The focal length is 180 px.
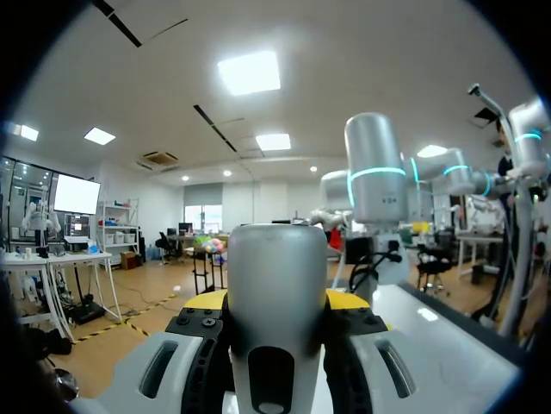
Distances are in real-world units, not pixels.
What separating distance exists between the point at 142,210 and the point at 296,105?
4664 millimetres

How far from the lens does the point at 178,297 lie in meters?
2.16

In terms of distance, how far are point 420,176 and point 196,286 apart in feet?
8.22

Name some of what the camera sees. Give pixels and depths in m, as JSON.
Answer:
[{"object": "probe", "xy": [275, 302], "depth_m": 0.071}]

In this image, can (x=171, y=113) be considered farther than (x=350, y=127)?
Yes

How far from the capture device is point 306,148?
363.8cm

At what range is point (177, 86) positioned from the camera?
1528mm

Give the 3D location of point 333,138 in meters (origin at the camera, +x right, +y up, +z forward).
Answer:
(1.017, 1.414, 3.142)

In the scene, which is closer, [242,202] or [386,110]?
[386,110]

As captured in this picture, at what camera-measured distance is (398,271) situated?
21.5 centimetres

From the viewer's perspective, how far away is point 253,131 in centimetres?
291.1

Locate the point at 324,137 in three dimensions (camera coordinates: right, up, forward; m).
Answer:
(0.829, 1.416, 3.138)

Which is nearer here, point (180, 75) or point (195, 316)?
point (195, 316)

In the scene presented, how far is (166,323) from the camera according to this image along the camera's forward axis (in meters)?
1.39

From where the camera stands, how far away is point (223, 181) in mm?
5206

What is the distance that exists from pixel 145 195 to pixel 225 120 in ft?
11.63

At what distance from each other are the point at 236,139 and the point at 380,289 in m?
3.25

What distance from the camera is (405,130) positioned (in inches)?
96.58
